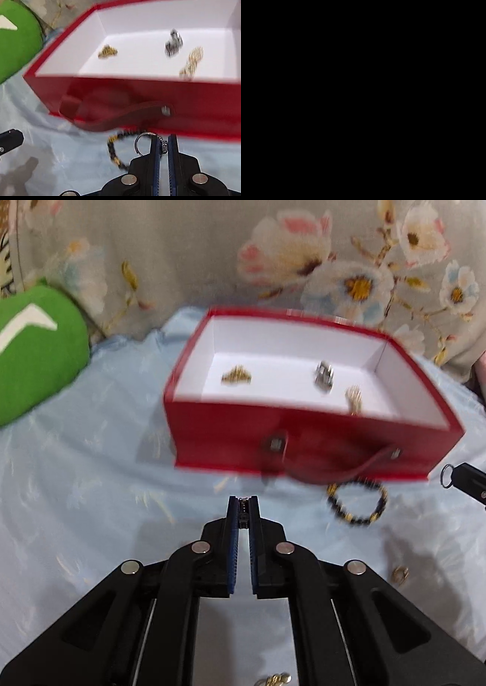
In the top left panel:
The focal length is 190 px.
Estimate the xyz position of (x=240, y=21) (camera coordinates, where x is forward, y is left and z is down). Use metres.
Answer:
(0.294, -0.220, -0.149)

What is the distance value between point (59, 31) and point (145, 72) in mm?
447

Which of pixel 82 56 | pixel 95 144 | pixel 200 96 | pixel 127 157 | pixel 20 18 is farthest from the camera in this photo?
pixel 20 18

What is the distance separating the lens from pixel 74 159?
243 millimetres

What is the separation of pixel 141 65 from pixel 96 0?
312 millimetres

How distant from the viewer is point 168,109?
0.621ft

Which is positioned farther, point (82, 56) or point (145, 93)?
point (82, 56)

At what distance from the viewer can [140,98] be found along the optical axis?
19.5cm

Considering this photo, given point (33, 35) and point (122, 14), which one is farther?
point (33, 35)

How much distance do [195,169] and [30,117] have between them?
337mm

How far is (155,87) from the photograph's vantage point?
17.2cm

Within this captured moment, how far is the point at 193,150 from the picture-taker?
7.50 inches

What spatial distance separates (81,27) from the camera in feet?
1.27

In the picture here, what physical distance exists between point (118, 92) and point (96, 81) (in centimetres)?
2.6

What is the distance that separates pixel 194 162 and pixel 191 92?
0.289 feet

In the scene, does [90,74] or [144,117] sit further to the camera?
[90,74]

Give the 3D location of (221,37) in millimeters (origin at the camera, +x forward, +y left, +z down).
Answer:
(313, -184, -116)

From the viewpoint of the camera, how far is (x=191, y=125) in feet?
0.65

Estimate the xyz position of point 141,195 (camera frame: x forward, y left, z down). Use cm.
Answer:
(7.1, -0.7, 3.9)

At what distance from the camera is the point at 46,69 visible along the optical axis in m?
0.32

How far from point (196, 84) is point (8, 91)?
0.50 metres

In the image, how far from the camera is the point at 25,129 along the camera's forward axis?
315 mm

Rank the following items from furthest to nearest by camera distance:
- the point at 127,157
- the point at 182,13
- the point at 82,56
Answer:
the point at 82,56
the point at 182,13
the point at 127,157
